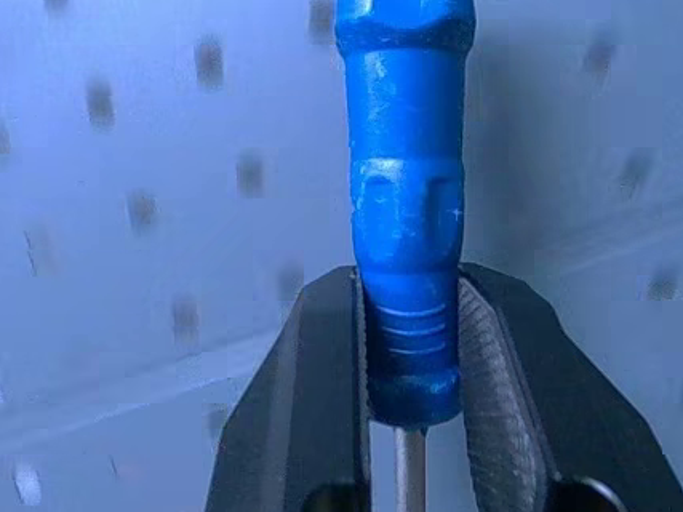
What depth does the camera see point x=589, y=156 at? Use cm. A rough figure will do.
12cm
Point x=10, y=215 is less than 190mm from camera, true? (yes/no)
yes
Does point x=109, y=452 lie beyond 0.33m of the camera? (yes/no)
no
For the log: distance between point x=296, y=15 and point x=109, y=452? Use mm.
98mm
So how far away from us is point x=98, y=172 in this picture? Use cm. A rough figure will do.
13cm
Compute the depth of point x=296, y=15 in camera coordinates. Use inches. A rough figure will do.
5in
